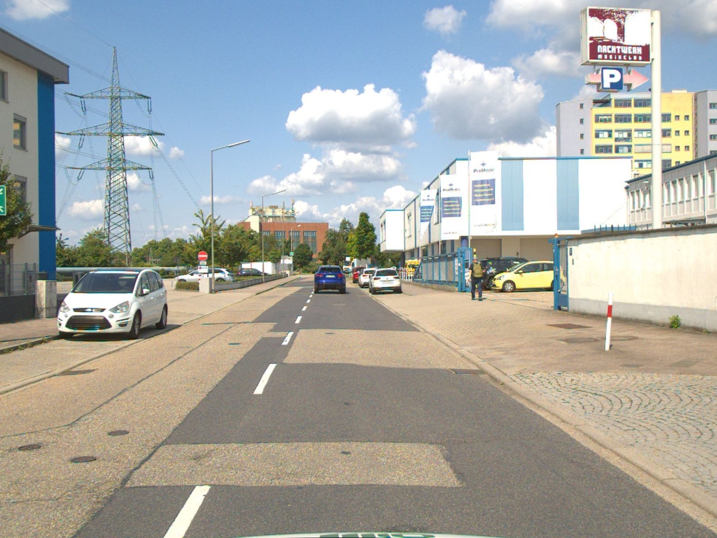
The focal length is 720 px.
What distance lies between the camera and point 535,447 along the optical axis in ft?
22.3

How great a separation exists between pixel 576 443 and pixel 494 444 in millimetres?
814

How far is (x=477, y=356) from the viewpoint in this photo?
44.5 feet

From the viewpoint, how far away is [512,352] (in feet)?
44.6

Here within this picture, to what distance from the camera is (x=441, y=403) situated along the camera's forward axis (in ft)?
28.9

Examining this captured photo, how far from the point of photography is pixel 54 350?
15.7 metres

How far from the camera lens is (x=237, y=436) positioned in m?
7.00

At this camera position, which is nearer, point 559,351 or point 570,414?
point 570,414

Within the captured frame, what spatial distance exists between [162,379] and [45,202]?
33.1 metres

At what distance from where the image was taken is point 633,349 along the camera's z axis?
12.8 metres

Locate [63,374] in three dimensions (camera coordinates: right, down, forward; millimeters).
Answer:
(-5014, 1704, 12188)

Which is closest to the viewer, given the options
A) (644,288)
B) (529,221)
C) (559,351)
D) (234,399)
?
(234,399)

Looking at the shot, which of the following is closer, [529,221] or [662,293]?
[662,293]

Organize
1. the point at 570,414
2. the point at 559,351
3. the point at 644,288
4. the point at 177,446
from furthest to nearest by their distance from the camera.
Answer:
the point at 644,288 → the point at 559,351 → the point at 570,414 → the point at 177,446

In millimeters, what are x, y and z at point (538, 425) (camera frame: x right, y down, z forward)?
(1929, 1593, 7816)

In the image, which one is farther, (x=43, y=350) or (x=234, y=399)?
(x=43, y=350)

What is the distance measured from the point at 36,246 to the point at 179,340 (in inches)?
1000

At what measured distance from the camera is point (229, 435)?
279 inches

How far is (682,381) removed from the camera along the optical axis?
32.0ft

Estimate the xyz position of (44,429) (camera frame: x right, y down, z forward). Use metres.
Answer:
(-3.31, 1.61, 7.54)

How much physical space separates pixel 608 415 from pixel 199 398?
4.83 metres

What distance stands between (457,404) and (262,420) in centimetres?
256

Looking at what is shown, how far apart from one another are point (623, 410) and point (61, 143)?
1655 inches
